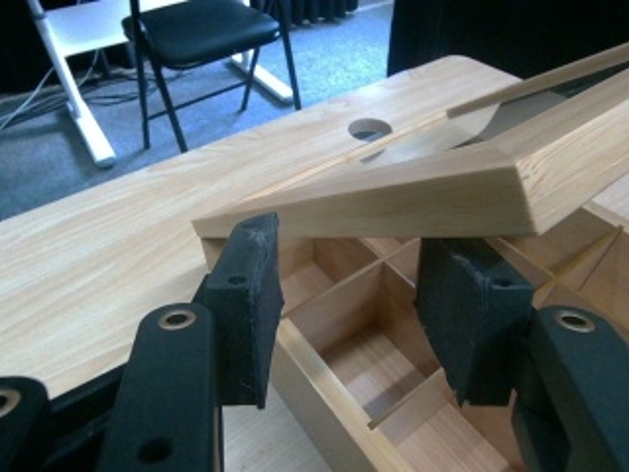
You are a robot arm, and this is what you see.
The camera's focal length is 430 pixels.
Of pixel (545, 396) and pixel (97, 207), which lies nearer to the camera?
Answer: pixel (545, 396)
How much distance separates the camera from pixel (205, 42), in centimetres? Leave out the unit.
Answer: 111.0
For this image, is pixel (81, 103) less than 77 centimetres away from the camera?
Answer: nope
Could you tell me how far apart pixel (97, 207) and pixel (189, 138) really are, in centimetres? Leave out the unit.
Answer: 124.1
